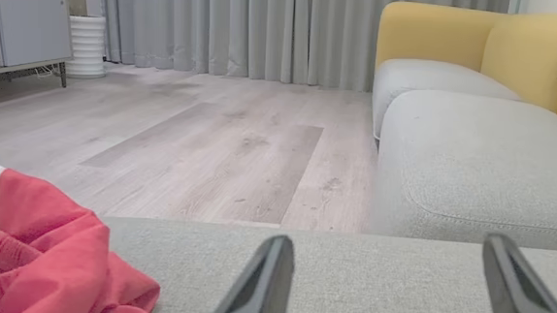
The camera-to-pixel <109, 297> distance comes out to 0.26 m.
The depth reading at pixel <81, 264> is 0.25 m.
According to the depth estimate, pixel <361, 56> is 3.66 m from the camera.
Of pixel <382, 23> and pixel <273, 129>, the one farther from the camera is pixel <382, 23>.
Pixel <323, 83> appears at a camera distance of 3.77 m.
